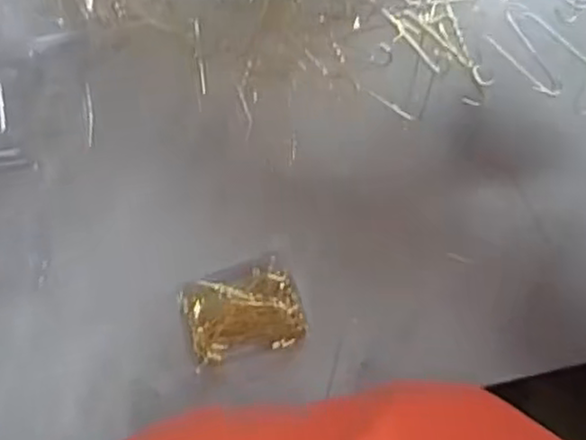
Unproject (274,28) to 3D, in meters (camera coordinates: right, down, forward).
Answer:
(-0.012, -0.125, 0.471)

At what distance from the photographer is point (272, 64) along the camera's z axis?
0.47m

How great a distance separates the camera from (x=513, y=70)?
1.519 feet

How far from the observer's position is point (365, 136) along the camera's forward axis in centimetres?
46.6

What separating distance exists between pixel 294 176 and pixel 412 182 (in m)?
0.08

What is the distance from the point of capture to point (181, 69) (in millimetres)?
470

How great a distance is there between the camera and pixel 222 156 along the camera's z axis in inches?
18.24

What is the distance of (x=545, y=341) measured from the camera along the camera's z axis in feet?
1.50

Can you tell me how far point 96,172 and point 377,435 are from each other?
0.24 metres

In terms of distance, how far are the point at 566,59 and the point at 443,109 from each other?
89mm

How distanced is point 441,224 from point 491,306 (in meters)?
0.06

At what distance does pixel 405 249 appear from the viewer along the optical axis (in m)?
0.47

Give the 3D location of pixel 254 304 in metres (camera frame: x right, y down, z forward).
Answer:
(-0.024, 0.053, 0.450)

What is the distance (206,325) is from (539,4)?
11.86 inches

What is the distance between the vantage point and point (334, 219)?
18.35 inches

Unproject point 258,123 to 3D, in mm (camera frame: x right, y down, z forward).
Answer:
(-22, -63, 465)

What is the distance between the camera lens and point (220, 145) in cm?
46.4
